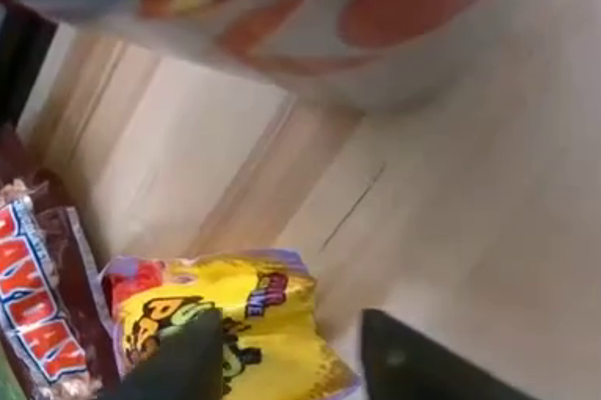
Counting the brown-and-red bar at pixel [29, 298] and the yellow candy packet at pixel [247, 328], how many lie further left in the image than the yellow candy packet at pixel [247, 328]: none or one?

one

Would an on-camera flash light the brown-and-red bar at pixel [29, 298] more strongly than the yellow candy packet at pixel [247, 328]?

no

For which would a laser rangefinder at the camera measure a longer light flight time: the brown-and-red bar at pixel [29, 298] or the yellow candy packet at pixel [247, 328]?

the brown-and-red bar

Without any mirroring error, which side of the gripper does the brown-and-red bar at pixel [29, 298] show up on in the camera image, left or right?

left

